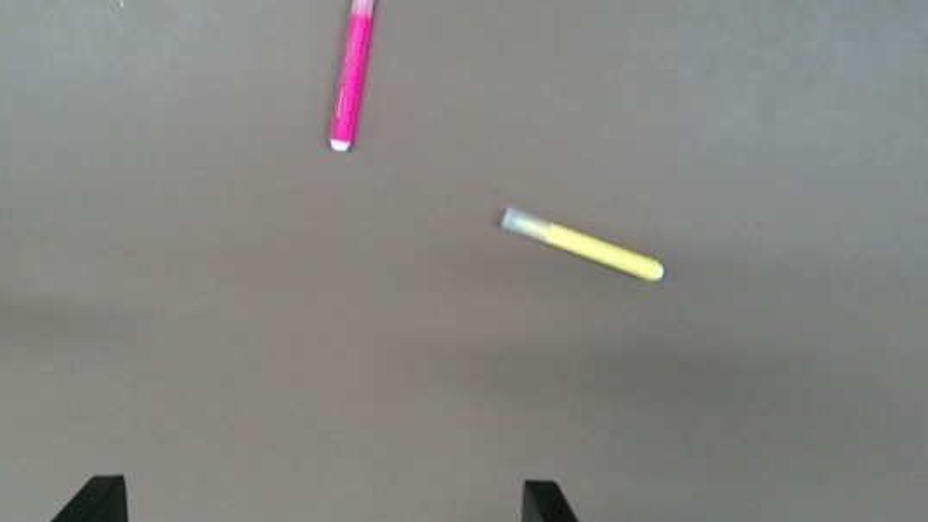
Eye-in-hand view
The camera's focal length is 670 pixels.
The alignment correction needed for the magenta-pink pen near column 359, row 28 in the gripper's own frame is 0.1 cm to the right and 18.4 cm up.
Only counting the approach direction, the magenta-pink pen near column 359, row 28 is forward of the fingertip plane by 35.0 cm.
